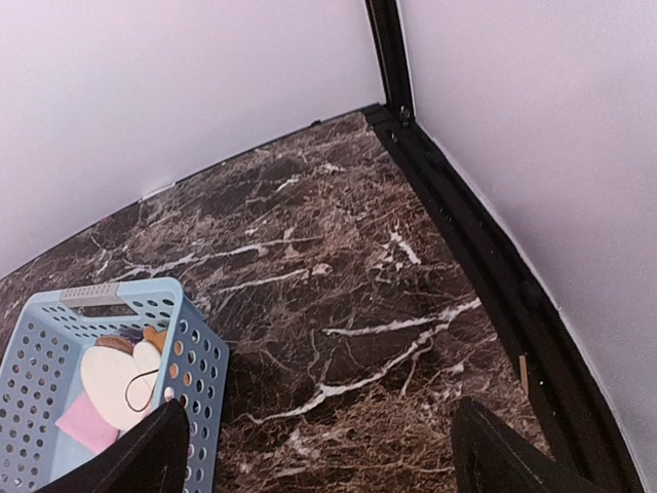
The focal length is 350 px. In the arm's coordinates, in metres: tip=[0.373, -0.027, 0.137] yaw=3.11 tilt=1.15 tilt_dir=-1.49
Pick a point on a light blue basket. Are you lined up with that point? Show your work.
Light blue basket: pixel (39, 370)
Going straight down, the gripper lands at: (373, 459)
Offset right in the image ≈ -0.302 m
Offset up in the image ≈ 0.048 m
Image right, in the arm's axes = (cos(yaw), sin(yaw)) = (cos(3.11), sin(3.11)) = (-1.000, 0.032)
Image up, in the arm's axes = (-sin(yaw), cos(yaw)) = (-0.032, -1.000)
Move = offset right × image right + offset up × image up = -0.302 × (-1.000, 0.032) + 0.048 × (-0.032, -1.000) = (0.300, -0.058) m
Goal = tip + move = (0.373, -0.027) + (0.300, -0.058) = (0.673, -0.085) m
Length of the move = √(0.300² + (-0.058)²) = 0.306 m
Lined up (within 0.02 m)? 0.306 ≥ 0.02, so no
